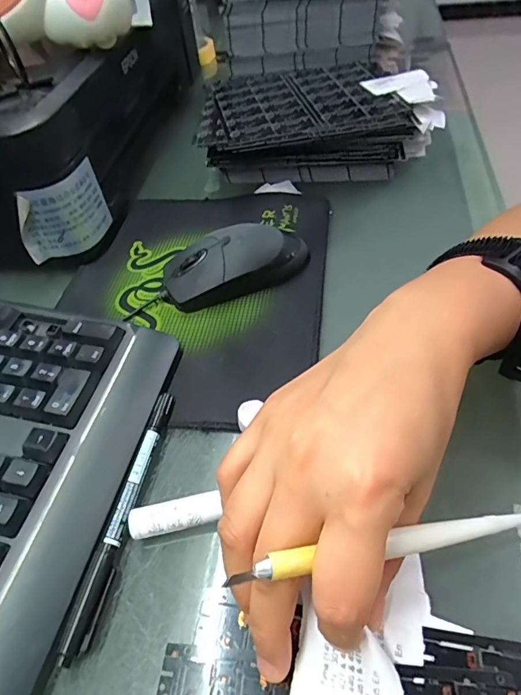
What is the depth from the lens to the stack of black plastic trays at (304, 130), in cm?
46.5
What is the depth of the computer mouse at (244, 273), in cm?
34.2
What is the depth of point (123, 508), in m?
0.23
